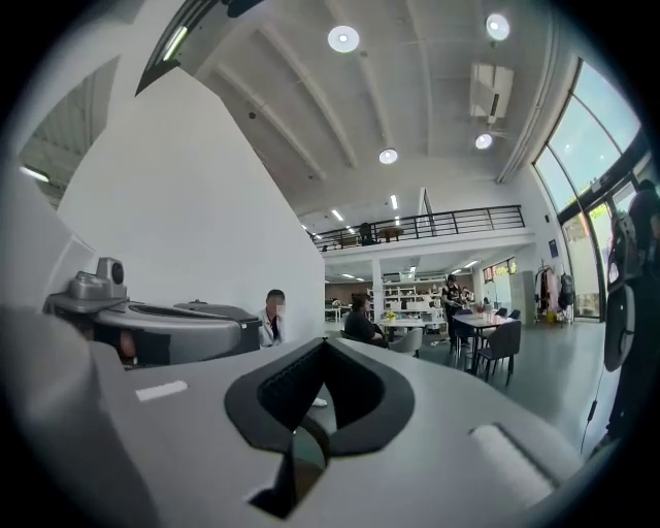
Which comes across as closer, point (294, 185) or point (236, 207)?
point (236, 207)

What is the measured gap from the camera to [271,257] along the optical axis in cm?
201.4

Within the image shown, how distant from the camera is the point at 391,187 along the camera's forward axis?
16.238 feet

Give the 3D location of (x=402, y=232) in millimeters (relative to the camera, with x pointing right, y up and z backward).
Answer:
(2462, 1014, -4790)

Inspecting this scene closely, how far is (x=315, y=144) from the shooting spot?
4.489m

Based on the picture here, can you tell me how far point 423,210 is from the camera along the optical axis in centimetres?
601.4

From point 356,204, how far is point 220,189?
6.139 m

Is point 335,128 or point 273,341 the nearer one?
point 273,341

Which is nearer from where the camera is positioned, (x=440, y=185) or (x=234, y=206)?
(x=234, y=206)

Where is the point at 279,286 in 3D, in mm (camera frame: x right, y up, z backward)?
(-671, -321, -2092)

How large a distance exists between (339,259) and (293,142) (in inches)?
160.50

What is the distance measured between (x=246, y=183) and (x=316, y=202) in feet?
15.755

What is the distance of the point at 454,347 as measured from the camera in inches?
93.45

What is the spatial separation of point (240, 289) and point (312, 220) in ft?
22.905

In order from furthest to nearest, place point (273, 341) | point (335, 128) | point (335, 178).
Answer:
1. point (335, 178)
2. point (335, 128)
3. point (273, 341)

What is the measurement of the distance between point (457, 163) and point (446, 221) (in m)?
2.266

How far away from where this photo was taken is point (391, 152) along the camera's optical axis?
3.303 metres

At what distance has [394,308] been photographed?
4201mm

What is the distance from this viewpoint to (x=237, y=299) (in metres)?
1.459

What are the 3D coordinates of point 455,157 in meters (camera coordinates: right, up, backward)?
(4.411, 3.683, -3.845)

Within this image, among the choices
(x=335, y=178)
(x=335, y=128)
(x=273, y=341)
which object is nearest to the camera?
(x=273, y=341)

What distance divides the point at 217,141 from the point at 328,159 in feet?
15.388

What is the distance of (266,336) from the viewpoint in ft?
4.297
